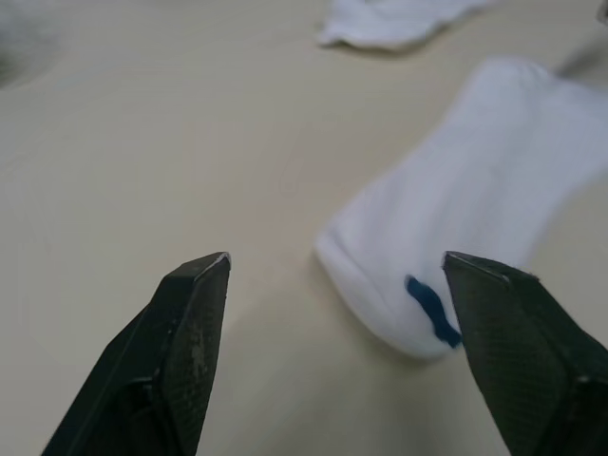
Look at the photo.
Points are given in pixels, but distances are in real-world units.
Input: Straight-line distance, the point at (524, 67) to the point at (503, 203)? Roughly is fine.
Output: 14 cm
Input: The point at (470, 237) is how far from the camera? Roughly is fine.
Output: 17 cm
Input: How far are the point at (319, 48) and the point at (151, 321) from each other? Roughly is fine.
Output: 30 cm
